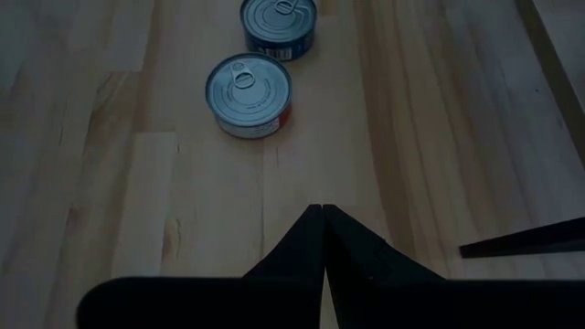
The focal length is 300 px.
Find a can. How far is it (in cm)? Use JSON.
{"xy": [279, 21], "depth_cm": 32.7}
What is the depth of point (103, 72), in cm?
33.5
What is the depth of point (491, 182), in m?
0.30
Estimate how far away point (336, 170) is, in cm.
29.9
